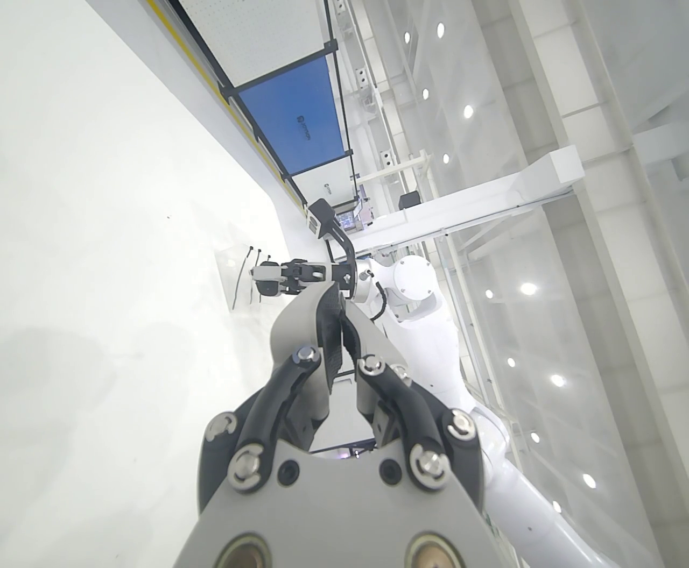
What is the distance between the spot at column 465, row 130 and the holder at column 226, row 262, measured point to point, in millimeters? Around 4579 mm, point to point.
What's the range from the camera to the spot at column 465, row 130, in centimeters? 361.6 cm or so.
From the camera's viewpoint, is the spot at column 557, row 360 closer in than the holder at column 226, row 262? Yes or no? no
